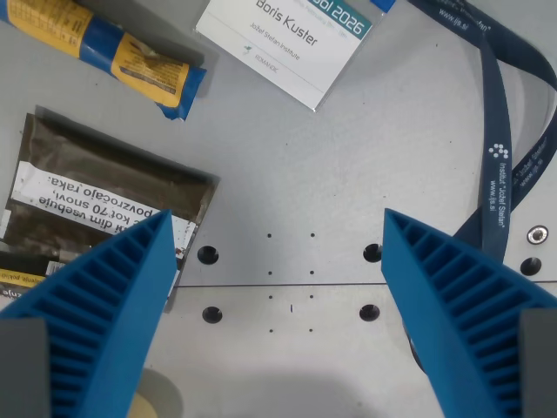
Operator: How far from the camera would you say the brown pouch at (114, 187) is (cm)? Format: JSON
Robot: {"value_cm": 40.7}
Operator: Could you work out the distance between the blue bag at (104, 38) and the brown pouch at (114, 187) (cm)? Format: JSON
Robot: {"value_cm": 11.5}
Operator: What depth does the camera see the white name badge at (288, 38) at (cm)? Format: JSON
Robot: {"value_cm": 36.8}
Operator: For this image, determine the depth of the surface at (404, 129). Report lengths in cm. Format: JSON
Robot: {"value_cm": 39.7}
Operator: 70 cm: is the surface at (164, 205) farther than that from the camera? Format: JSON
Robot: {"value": false}
